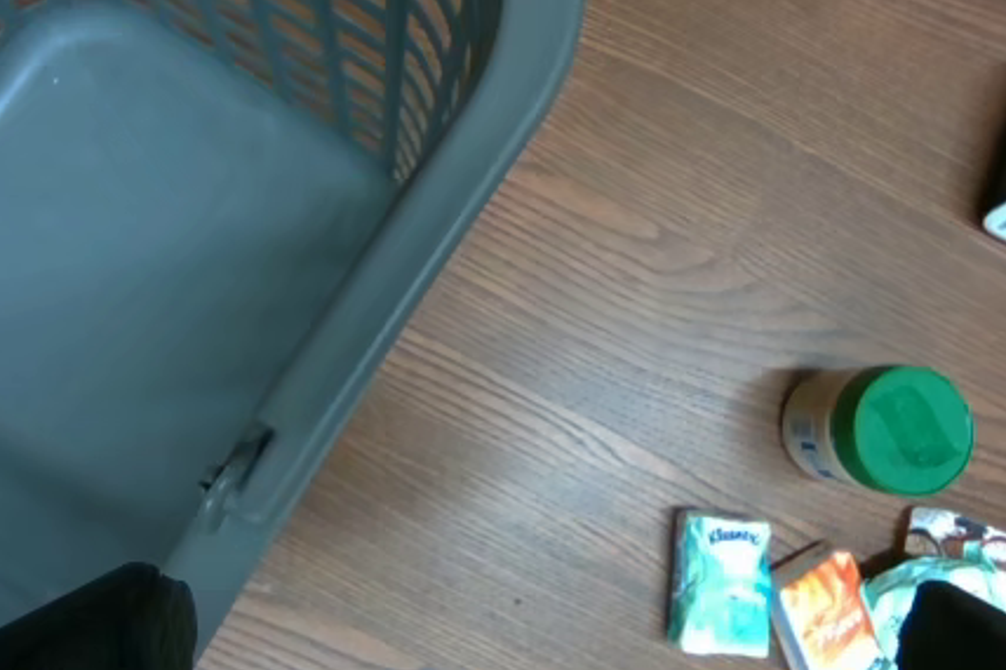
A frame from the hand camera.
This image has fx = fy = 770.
Query: To get the small teal packet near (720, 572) to the grey basket near (156, 125), which way does it have to go in the frame: down or up?
Result: Up.
Query: Is the small teal packet thinner than 1 inch in width? True or false?
Result: False.
Query: Direction in the image for moving the small teal packet to the green-lidded jar? Answer up or down.
Result: Up.
Query: Measured against the green-lidded jar, does the small teal packet sit left or right in the frame?
Result: Left.
Query: To be horizontally centred in the wrist-camera photo, does the grey basket near (156, 125) need to move right or left?
Result: Right.
